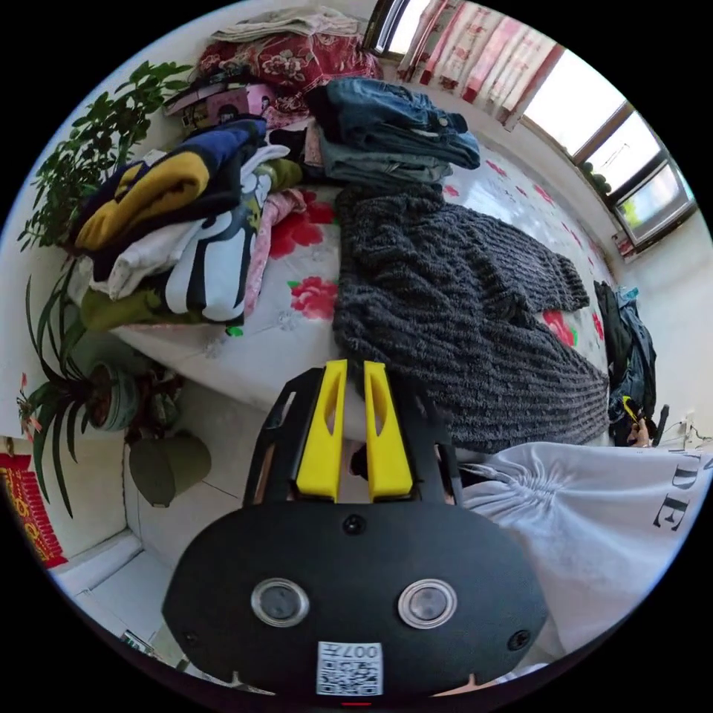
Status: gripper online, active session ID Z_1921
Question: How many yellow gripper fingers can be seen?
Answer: Two

Question: Is the spot at (445, 313) in front of the spot at (197, 462), as seen from the camera? (yes/no)
Answer: yes

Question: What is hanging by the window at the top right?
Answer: A patterned curtain

Question: Do you think the spot at (225, 200) or the spot at (477, 286) is closer to the camera? Reply in plain English.
Answer: Between the spot at (225, 200) and the spot at (477, 286), the one that comes first in depth is the spot at (225, 200).

Question: Where along the depth axis is the spot at (260, 356), counting from the camera? Reply in plain English.
Answer: Looking through the camera, the spot at (260, 356) is about 28.0 cm away.

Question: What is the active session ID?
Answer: The active session ID is Z_1921.

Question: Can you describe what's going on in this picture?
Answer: A black gripper with a pair of yellow tips faces a floral-covered surface holding a dark gray fuzzy garment and piles of folded clothes, with plants to the left and windows to the upper right.

